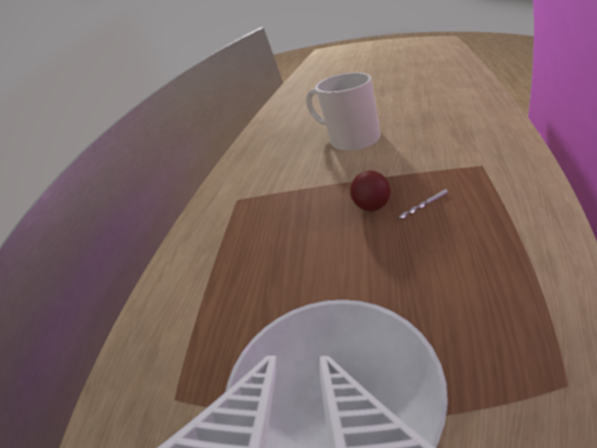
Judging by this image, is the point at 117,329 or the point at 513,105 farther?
the point at 513,105

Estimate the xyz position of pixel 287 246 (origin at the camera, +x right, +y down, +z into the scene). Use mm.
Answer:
(-11, 23, 306)

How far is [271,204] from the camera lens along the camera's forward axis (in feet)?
1.190

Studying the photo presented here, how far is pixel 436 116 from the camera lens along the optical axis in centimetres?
40.9

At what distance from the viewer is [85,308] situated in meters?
0.401

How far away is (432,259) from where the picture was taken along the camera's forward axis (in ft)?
0.797

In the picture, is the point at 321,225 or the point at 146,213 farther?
the point at 146,213

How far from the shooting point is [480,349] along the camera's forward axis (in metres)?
0.174

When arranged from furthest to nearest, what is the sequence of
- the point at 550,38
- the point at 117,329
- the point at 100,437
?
the point at 550,38, the point at 117,329, the point at 100,437

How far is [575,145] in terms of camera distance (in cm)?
54.7

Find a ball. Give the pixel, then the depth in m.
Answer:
[370, 190], 0.276 m

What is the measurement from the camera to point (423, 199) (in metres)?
0.296

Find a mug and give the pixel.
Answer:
(347, 110)

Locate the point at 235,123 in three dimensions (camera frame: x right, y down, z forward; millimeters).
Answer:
(-189, -304, 834)

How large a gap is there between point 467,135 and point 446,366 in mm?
320

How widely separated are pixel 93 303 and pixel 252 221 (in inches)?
13.73

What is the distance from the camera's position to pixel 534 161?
282 millimetres

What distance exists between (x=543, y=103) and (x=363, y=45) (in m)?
0.687

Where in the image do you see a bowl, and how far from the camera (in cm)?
(360, 352), 19.8 cm

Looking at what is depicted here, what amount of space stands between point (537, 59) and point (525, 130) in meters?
0.766
